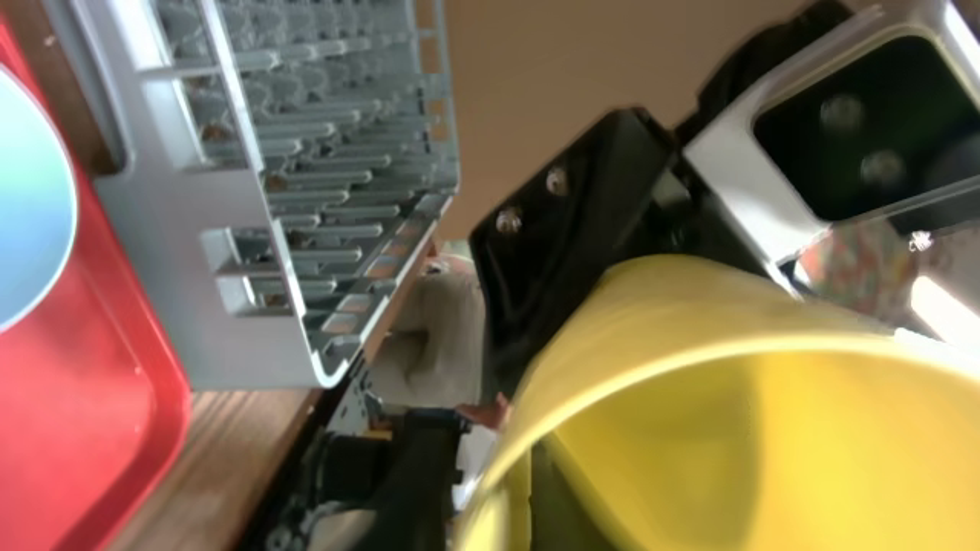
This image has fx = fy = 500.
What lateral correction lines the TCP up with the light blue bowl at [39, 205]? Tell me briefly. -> Estimate: 19.6 cm left.
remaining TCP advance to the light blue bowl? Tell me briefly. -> Around 13.4 cm to go.
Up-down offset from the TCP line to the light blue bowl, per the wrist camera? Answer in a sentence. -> You need 0.6 cm up.
